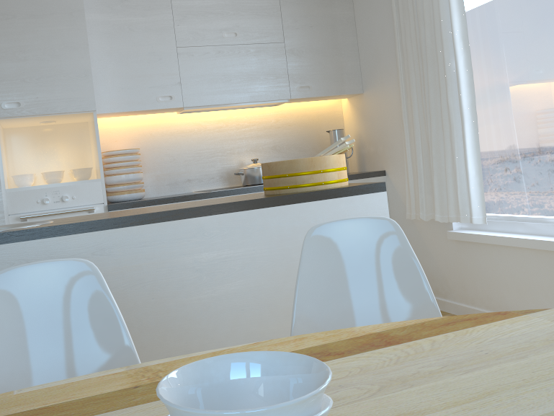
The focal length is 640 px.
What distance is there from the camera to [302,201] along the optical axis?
2535 millimetres

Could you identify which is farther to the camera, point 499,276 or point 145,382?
point 499,276

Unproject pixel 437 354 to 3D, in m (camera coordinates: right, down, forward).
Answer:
(0.26, 0.24, 1.06)

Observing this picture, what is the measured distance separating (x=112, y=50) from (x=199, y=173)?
3.69ft

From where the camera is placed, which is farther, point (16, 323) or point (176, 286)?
point (176, 286)

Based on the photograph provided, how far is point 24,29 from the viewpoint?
12.6 feet

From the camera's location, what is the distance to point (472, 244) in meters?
3.84

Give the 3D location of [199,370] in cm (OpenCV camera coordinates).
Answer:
(-7, 15, 61)

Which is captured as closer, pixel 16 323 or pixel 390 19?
pixel 16 323

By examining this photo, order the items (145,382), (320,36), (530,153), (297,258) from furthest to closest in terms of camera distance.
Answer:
(320,36) > (530,153) > (297,258) > (145,382)

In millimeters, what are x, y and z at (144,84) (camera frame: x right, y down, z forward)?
(-899, -835, 4285)

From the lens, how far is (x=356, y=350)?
1.13m

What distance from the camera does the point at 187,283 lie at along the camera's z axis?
7.82ft

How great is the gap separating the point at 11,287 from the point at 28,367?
19 centimetres

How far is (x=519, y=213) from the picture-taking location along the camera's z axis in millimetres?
3562

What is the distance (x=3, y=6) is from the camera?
3.79 m

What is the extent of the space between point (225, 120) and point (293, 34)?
83 centimetres

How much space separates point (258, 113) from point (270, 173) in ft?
7.67

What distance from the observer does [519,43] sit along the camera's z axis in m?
3.36

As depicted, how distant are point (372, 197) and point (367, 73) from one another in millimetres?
2328

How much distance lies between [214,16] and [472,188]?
7.04 feet

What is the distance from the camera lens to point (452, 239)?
4026mm

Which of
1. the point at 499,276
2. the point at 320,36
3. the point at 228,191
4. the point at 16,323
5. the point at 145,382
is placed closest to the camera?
the point at 145,382
